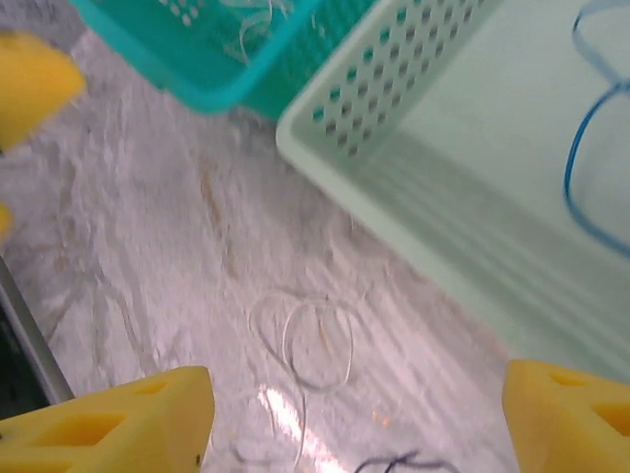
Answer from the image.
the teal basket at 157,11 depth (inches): 15.6
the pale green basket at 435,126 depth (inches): 11.3
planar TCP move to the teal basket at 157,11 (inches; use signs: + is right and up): (-7.1, +3.1)
